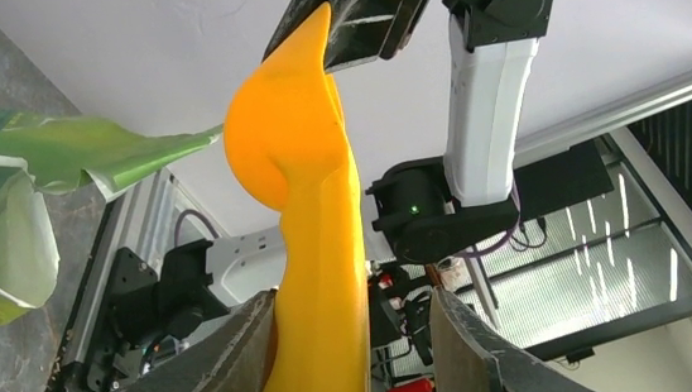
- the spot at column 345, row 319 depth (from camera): 0.4 ft
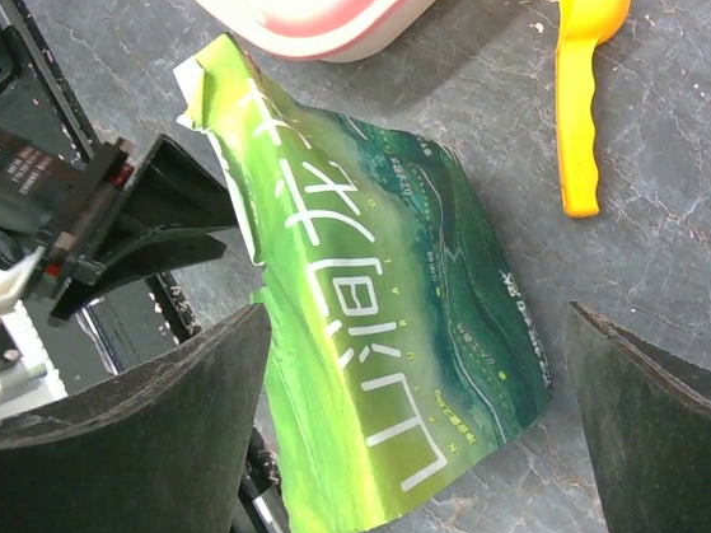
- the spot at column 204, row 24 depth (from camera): 1.6 ft
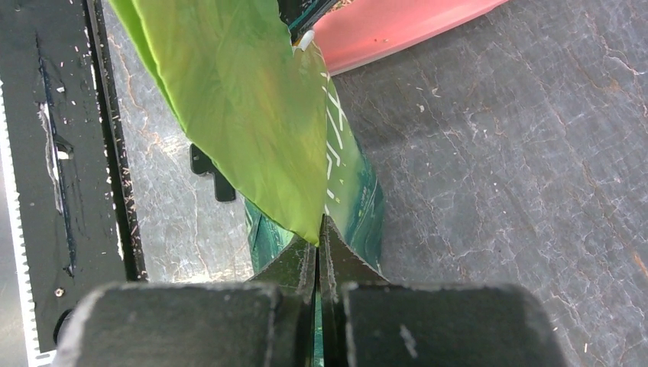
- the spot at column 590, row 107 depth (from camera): 1.2 ft
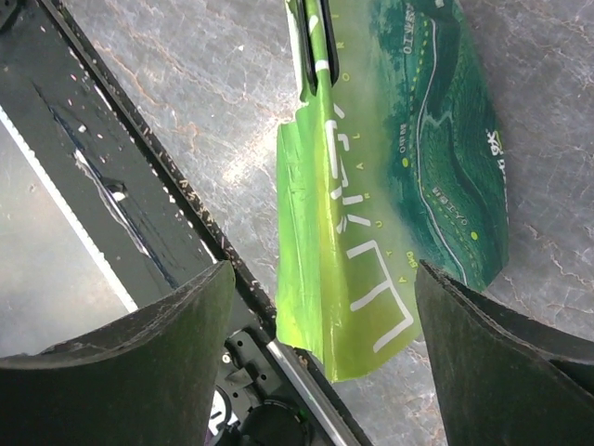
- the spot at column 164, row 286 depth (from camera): 1.4 ft
